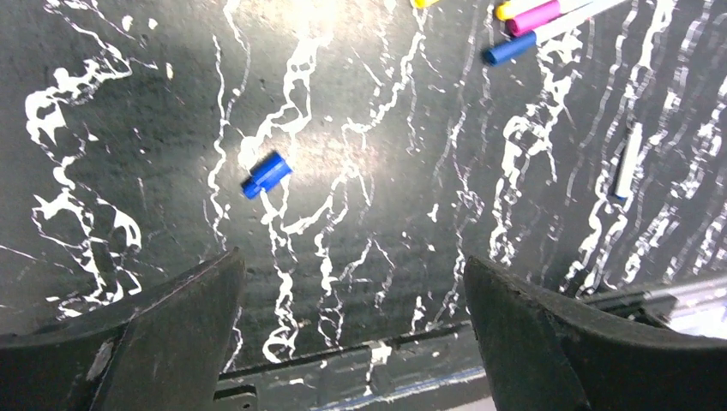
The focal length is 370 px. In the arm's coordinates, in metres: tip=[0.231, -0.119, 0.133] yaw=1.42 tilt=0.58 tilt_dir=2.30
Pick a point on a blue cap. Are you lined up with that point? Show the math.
Blue cap: at (511, 49)
Going straight down, the gripper lands at: (288, 169)
Offset right in the image: about 0.168 m
Offset up in the image: about 0.072 m
Image right, in the arm's axes = (cos(yaw), sin(yaw)) = (cos(1.42), sin(1.42)) = (0.150, 0.989)
Image up, in the arm's axes = (-sin(yaw), cos(yaw)) = (-0.989, 0.150)
Move = offset right * image right + offset up * image up = 0.168 * (0.150, 0.989) + 0.072 * (-0.989, 0.150) = (-0.046, 0.177) m
Goal = tip + move = (0.231, -0.119) + (-0.046, 0.177) = (0.185, 0.058) m
Distance to move = sqrt((-0.046)^2 + 0.177^2) = 0.183 m
Lined up (within 0.02 m)? 0.183 >= 0.02, so no
